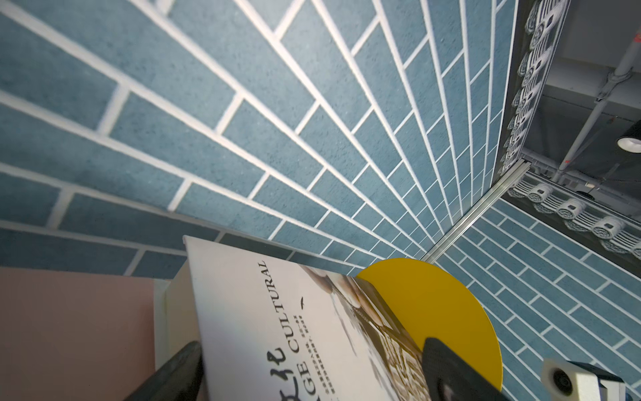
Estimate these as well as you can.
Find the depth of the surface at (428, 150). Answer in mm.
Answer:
approximately 383 mm
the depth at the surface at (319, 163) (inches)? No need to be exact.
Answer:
approximately 11 in
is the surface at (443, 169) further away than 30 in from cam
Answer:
no
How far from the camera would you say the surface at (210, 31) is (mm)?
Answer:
approximately 148 mm
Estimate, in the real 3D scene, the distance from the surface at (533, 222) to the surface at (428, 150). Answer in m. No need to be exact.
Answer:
approximately 0.59 m
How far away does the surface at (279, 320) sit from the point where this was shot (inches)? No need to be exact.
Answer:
approximately 5 in
